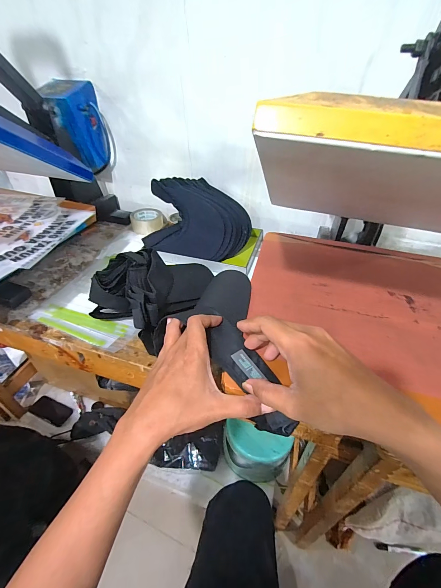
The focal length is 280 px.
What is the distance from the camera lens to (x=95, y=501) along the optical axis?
0.27 m

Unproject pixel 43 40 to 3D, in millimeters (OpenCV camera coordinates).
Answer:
(-447, -642, 705)

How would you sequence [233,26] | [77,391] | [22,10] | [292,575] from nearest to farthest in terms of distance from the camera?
[233,26], [22,10], [292,575], [77,391]

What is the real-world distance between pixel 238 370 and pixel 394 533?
90.7 centimetres

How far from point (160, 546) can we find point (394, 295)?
1.02 meters

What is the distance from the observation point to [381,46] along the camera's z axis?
531 mm

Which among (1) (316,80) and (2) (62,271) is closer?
(1) (316,80)

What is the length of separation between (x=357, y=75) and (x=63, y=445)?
131.0cm

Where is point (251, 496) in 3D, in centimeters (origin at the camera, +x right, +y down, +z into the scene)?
(6.5, 42.1, 57.8)

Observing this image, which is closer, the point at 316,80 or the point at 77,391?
the point at 316,80

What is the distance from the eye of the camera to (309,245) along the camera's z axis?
0.55 metres

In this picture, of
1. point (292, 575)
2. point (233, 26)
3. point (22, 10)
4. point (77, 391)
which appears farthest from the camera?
point (77, 391)

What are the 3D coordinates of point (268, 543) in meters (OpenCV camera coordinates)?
(0.091, 0.477, 0.533)

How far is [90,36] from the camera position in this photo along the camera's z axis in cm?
67.3

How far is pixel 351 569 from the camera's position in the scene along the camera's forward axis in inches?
33.62

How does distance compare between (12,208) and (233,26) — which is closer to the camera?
(233,26)

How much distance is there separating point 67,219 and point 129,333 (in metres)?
0.30

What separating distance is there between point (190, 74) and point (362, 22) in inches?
14.48

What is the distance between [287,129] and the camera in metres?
0.20

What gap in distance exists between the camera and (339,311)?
416 millimetres

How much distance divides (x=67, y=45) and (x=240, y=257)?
2.251ft

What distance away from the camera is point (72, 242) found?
83.1 cm

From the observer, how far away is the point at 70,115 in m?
0.71
